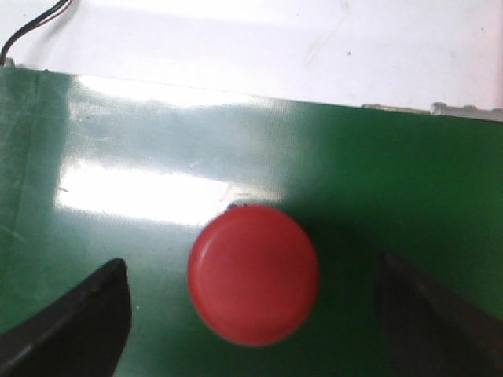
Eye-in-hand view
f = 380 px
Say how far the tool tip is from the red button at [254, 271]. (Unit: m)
0.006 m
